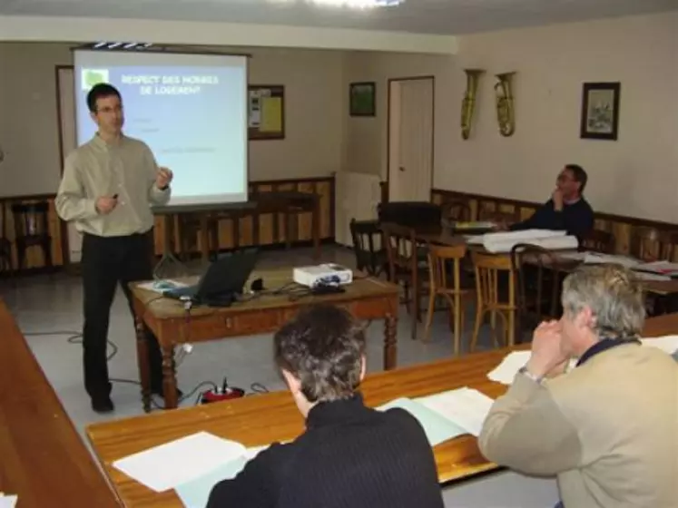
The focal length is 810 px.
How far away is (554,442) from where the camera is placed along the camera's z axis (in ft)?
5.68

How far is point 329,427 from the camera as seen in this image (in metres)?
1.42

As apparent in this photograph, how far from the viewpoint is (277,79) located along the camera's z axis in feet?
30.3

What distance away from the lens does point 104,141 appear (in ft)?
13.7

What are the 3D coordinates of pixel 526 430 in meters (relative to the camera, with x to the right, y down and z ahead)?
(0.41, 0.39, 1.78)

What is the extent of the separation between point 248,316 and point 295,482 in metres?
2.33

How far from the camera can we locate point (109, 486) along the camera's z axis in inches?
71.1

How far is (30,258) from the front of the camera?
320 inches

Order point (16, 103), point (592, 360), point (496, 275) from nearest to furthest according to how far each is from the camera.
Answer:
point (592, 360) → point (496, 275) → point (16, 103)

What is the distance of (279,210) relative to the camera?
8789mm

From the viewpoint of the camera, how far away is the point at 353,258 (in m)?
9.01

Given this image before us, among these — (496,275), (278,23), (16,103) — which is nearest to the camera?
(496,275)

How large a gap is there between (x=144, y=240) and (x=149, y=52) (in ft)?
8.06

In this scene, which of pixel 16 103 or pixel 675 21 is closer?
pixel 675 21

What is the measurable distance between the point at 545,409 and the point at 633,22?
4.99m

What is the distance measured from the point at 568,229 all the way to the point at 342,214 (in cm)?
425

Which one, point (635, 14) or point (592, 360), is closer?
point (592, 360)

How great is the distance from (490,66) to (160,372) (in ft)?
14.4

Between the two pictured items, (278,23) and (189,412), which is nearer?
(189,412)

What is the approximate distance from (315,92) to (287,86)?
376 millimetres

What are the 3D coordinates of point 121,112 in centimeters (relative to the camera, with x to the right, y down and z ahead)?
(-110, -72, 413)

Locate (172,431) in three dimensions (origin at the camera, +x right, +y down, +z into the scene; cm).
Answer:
(-43, 46, 211)

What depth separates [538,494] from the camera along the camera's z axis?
10.7 ft
